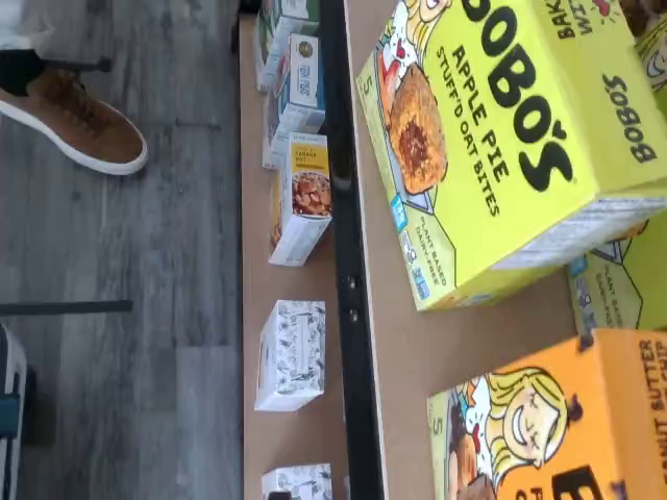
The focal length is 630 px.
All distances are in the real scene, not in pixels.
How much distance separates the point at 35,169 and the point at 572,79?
1.04 meters

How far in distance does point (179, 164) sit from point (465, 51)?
36.52 inches

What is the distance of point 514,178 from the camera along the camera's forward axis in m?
0.26

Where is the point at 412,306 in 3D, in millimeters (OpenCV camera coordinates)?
(39, 25, 349)

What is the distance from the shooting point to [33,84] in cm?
105.1

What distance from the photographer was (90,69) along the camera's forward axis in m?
1.16

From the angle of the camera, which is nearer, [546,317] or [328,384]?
[546,317]

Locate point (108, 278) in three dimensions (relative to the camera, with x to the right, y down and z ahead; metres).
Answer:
(-0.381, 0.028, 1.030)

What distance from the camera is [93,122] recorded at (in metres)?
1.05

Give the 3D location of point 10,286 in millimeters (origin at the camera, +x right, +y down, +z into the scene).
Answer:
(-519, 40, 992)

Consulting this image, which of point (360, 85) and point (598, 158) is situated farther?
point (360, 85)

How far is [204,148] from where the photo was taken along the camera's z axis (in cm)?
115.6

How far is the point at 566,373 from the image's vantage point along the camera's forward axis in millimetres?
210

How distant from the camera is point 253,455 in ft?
3.02

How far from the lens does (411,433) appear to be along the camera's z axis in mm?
324

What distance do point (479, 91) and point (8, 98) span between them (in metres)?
1.01

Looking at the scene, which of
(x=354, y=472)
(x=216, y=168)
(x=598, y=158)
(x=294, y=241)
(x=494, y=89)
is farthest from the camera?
(x=216, y=168)

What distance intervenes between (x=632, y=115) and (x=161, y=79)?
1.09m

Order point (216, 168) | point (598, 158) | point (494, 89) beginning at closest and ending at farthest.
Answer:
point (598, 158), point (494, 89), point (216, 168)

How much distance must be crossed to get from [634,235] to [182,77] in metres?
1.04

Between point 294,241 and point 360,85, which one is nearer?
point 360,85

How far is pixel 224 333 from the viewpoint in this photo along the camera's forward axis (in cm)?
104.1

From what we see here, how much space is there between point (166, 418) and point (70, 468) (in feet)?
0.48
